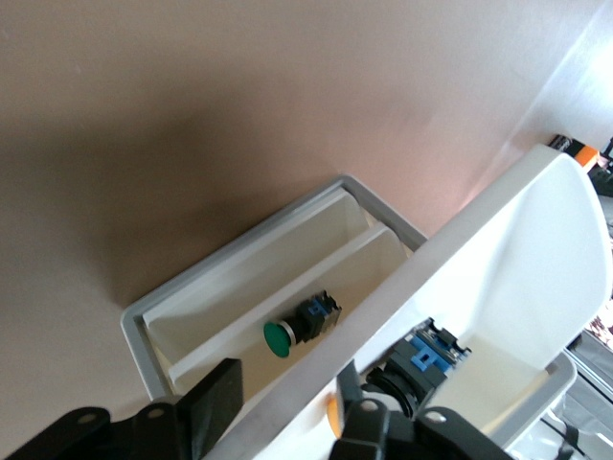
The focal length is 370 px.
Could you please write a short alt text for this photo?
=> A black gripper reaches over white bins holding small black and blue parts on a metallic surface.
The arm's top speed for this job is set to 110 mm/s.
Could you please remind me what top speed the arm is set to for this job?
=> 110 mm/s
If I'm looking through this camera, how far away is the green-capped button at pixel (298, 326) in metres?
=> Roughly 0.374 metres.
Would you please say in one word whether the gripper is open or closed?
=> Open
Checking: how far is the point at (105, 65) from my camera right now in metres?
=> Roughly 0.221 metres.
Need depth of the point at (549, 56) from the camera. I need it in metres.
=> Roughly 0.552 metres.
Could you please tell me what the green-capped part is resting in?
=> It is resting in a compartment of the white divided bin.
